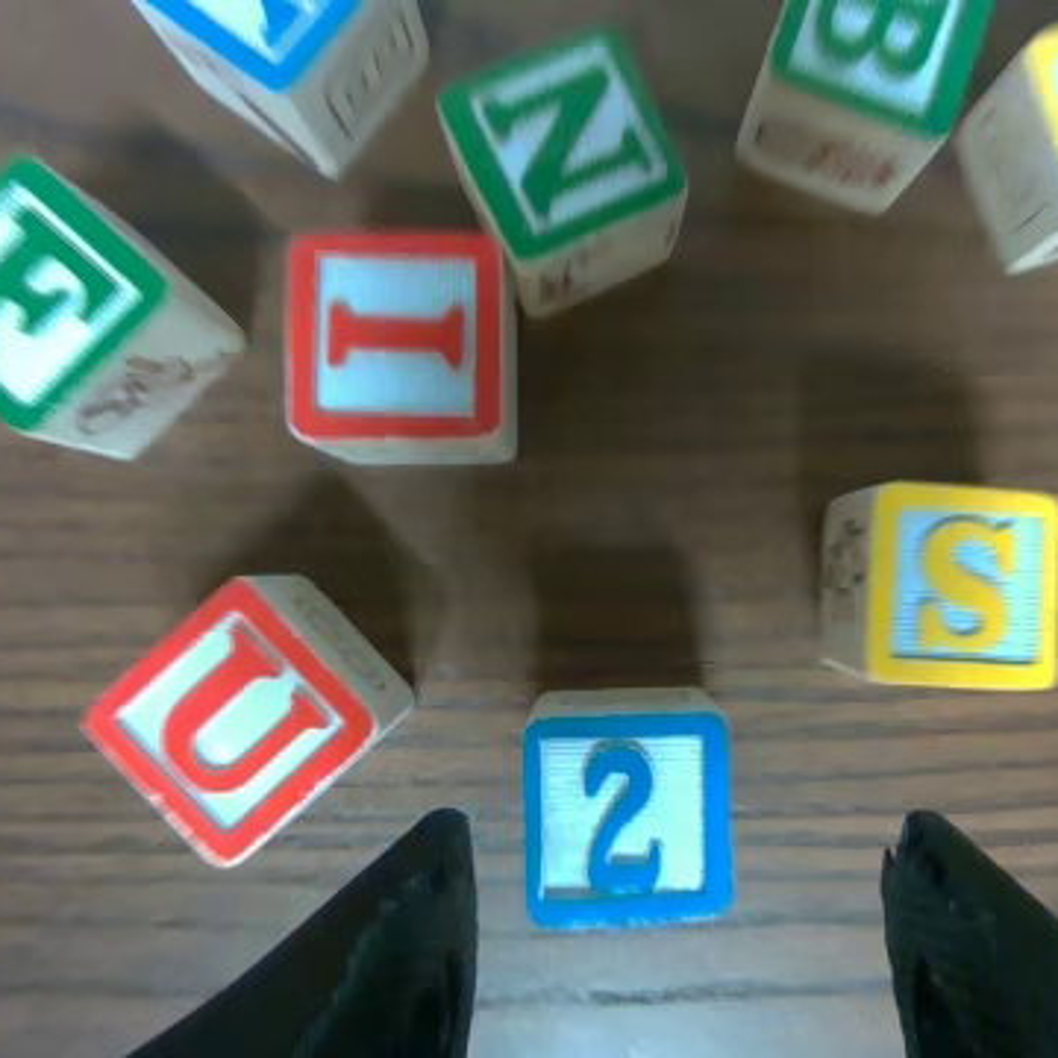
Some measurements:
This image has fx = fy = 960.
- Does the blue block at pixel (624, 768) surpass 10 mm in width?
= Yes
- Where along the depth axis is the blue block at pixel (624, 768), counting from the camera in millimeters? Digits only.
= 137
